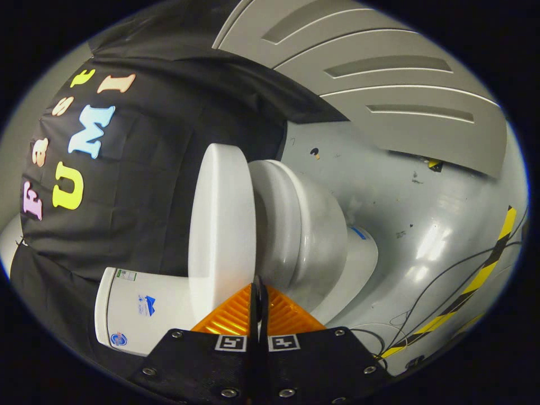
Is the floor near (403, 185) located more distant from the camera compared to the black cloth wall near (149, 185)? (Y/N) N.
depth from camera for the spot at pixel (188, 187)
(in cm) Around 102.5 cm.
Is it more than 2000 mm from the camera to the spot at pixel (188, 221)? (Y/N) N.
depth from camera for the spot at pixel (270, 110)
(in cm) Around 103.3 cm.
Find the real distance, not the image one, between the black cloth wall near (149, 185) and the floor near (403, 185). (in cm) Around 123.6 cm.
